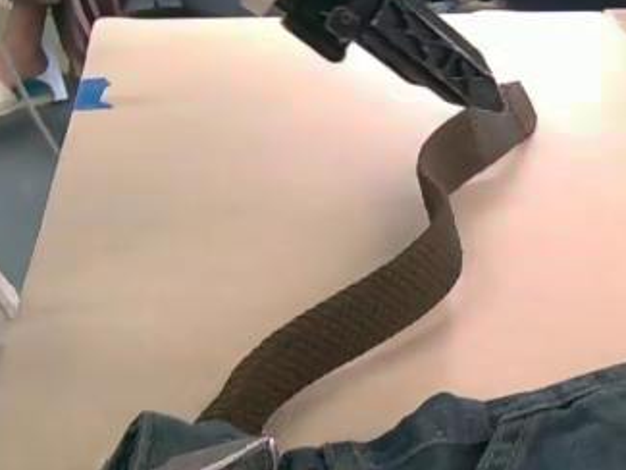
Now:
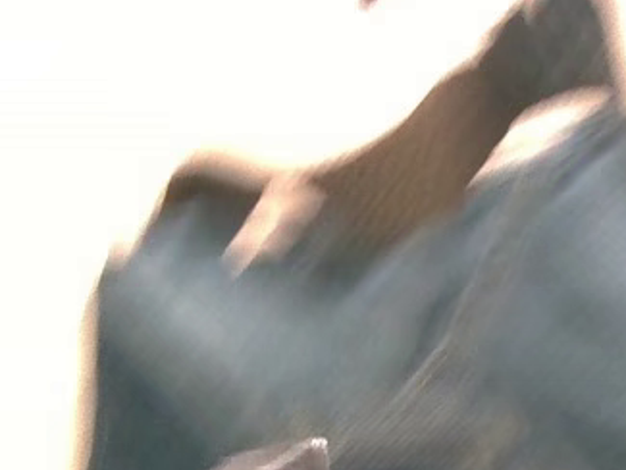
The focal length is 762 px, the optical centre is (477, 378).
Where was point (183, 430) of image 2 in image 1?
out of view
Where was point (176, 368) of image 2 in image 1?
out of view
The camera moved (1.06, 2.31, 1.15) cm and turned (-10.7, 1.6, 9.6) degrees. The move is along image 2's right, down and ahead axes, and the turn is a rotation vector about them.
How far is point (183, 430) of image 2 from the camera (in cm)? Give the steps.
Same point in image 1: out of view, so can't triangulate
Depth ≈ 21.0 cm
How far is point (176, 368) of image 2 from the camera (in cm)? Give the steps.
Same point in image 1: out of view, so can't triangulate
Depth ≈ 22.3 cm
